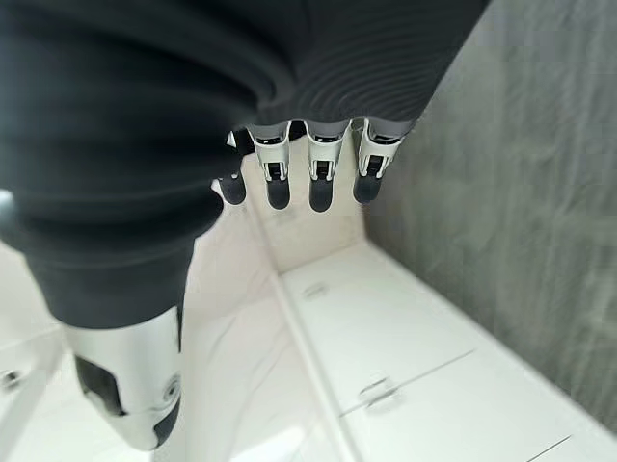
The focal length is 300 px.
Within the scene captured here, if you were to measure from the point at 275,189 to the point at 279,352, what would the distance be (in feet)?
4.91

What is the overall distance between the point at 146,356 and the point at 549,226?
1.14m

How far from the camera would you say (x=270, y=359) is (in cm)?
154.1

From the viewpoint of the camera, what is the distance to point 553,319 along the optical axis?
0.97 m

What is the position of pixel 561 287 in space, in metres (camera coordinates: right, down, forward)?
(0.808, 0.123, 0.910)

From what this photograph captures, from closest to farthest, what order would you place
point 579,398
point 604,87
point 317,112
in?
point 317,112
point 604,87
point 579,398

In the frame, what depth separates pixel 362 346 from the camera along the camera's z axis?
1.33 metres

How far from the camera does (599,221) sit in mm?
745

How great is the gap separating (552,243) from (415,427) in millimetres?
720

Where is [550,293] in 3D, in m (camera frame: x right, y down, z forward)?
(0.810, 0.146, 0.951)

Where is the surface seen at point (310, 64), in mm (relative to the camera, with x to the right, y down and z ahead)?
(4, -40, 67)

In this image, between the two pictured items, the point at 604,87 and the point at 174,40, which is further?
the point at 604,87

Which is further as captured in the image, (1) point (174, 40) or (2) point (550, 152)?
(2) point (550, 152)

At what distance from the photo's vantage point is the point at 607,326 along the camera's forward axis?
80.6 centimetres

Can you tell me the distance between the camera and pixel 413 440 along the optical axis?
97.4cm

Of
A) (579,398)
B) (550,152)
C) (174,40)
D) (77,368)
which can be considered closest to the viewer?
(174,40)

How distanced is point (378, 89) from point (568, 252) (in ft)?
3.55

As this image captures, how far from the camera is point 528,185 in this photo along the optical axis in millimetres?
904

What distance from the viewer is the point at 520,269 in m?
1.04

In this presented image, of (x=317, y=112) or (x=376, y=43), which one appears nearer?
(x=376, y=43)

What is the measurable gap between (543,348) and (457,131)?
829 mm

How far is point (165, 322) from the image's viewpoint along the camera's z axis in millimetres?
60
